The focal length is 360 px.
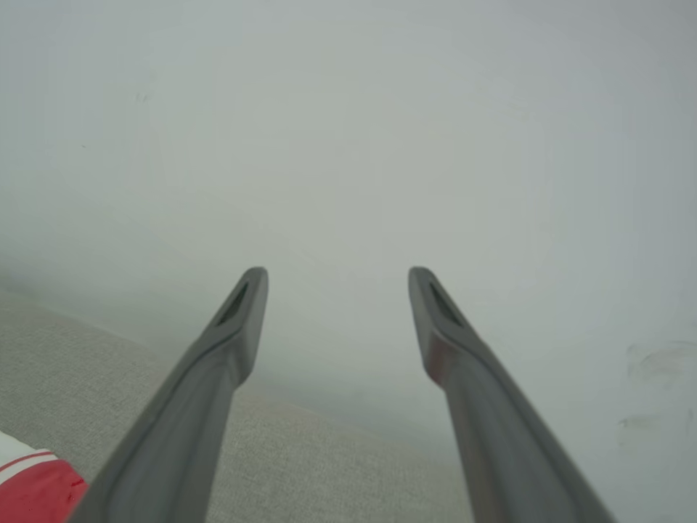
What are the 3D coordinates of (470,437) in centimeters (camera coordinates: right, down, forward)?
(2.3, 3.3, 6.6)

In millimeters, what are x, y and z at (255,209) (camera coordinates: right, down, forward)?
(-127, -70, 472)

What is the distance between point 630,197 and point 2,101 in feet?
2.854

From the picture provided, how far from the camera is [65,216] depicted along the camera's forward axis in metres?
0.541

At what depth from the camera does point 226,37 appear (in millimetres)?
412

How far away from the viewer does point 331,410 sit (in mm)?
547

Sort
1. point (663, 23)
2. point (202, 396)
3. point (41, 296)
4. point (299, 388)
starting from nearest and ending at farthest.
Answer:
point (202, 396) < point (663, 23) < point (299, 388) < point (41, 296)

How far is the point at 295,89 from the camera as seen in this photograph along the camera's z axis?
0.415m

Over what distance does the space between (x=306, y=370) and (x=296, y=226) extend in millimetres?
223

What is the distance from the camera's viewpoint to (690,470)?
461mm

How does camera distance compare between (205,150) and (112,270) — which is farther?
(112,270)

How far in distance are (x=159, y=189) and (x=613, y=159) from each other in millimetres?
563

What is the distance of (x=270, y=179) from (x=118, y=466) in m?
0.429

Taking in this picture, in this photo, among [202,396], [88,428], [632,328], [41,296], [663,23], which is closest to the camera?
[202,396]

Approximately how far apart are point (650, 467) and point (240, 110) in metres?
0.720

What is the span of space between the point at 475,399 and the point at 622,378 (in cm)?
50.3

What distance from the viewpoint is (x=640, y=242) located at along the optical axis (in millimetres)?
390

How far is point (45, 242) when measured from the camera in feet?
1.867

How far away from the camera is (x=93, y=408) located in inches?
11.10

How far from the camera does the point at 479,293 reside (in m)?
0.445

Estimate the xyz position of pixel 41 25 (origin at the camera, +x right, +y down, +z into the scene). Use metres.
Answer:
(-0.433, -0.334, 0.452)

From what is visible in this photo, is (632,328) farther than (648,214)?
Yes

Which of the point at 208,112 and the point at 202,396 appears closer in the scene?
the point at 202,396
